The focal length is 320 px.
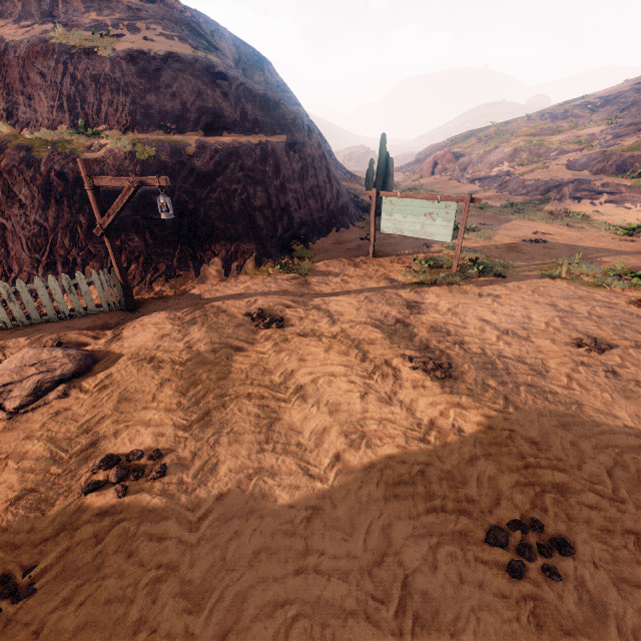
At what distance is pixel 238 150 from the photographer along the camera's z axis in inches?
447

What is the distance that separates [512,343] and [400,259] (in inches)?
220

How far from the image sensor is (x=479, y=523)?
124 inches

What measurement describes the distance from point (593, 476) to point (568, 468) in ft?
0.77

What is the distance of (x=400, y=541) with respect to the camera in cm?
303

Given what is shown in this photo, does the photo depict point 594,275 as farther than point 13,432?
Yes

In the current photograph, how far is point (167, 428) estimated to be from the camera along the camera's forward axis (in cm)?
430

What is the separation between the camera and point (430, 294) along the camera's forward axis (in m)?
8.37

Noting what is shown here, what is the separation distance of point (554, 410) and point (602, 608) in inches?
98.8

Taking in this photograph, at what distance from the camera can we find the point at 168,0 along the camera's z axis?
21.8 meters

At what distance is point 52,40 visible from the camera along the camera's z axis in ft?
38.8

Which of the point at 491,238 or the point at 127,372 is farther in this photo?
the point at 491,238

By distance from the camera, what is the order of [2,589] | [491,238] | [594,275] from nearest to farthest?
[2,589] < [594,275] < [491,238]

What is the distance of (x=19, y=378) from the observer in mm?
4996

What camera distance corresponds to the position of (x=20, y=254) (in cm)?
781

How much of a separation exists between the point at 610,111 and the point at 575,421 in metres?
43.3

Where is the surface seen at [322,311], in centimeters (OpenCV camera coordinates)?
(4, -20, 749)

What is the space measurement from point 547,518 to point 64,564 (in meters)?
4.63

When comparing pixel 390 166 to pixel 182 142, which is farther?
pixel 390 166

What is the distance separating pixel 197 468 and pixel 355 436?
194cm

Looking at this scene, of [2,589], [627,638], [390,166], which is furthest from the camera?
[390,166]

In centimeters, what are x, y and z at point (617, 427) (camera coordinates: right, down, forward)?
(401, 144, 432)

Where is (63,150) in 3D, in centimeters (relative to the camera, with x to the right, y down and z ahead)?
(-710, -469, 886)
